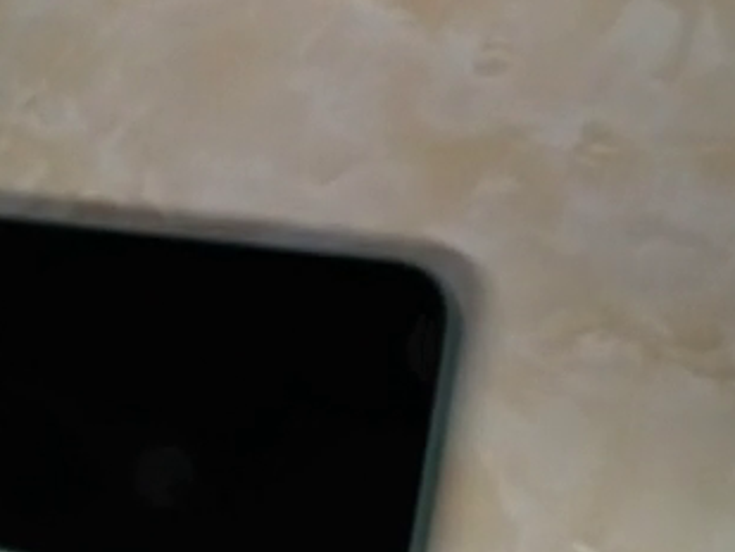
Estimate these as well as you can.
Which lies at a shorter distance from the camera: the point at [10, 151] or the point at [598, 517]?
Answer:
point at [598, 517]
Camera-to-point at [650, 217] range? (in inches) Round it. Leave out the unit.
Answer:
9
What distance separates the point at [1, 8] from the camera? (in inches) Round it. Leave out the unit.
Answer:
11
